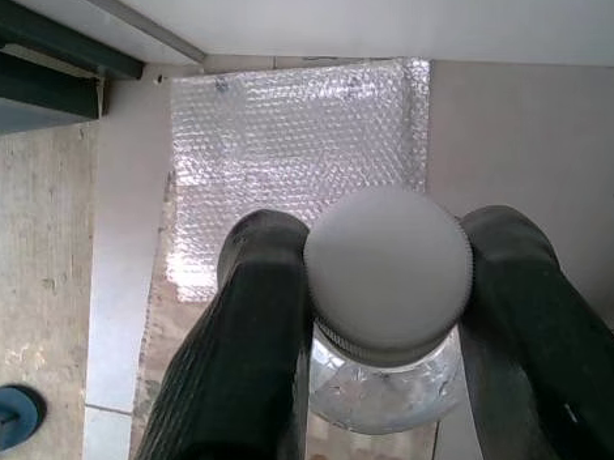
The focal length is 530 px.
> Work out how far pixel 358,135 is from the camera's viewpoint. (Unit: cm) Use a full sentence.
Pixel 358,135 is at a depth of 62.4 centimetres.
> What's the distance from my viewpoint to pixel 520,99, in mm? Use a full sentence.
From the lens, pixel 520,99 is about 580 millimetres away.
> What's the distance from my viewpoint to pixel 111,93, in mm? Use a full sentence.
Pixel 111,93 lies at roughly 726 millimetres from the camera.
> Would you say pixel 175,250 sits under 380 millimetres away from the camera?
No
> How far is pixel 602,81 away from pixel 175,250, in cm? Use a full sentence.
Measured in 3D, the distance from pixel 602,81 to pixel 175,250 is 55.6 centimetres.
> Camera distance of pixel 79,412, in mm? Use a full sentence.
Along the camera's viewing axis, pixel 79,412 is 863 millimetres out.
